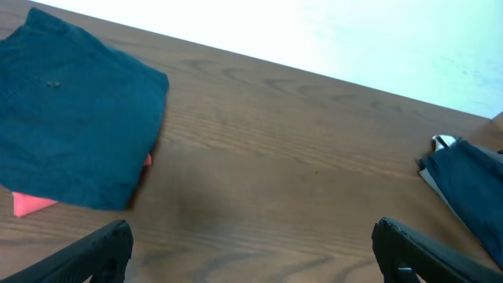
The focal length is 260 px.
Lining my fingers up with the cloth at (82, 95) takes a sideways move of 245 millimeters to the left.
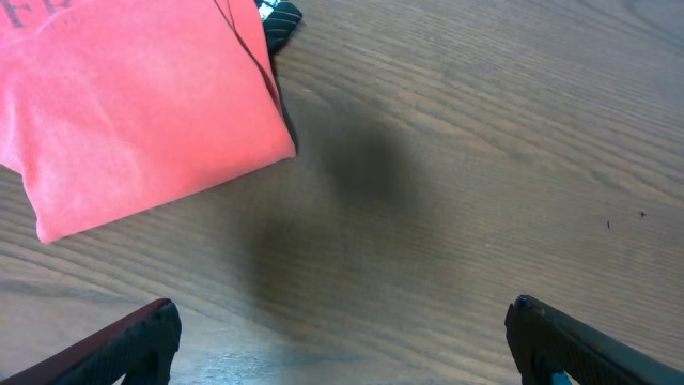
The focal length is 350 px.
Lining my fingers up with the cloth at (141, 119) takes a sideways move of 125 millimeters to the left.
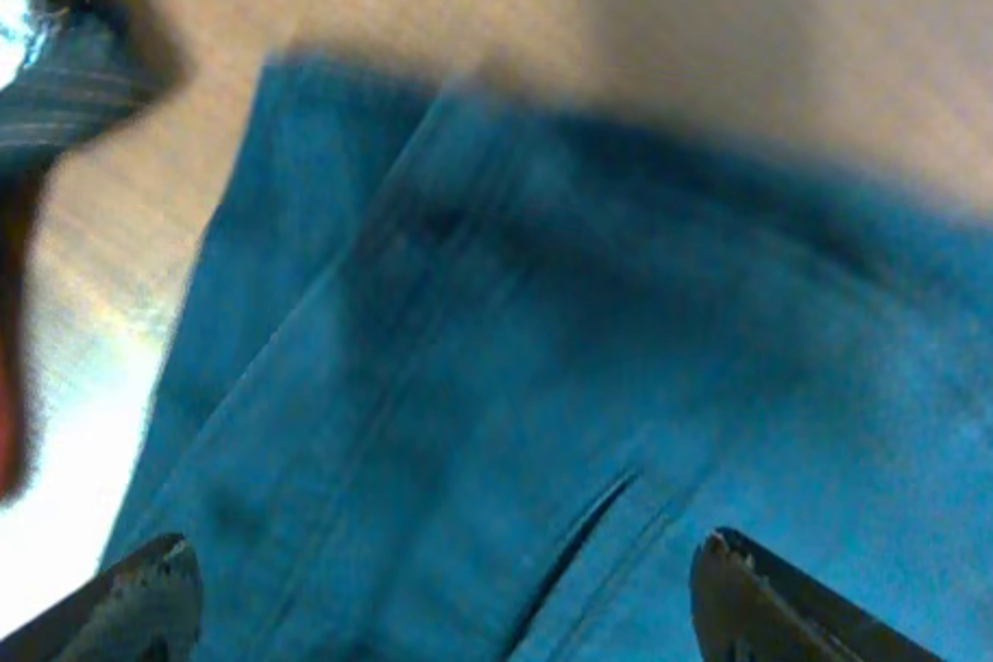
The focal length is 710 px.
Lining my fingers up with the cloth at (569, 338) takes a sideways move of 35 millimeters to the right.
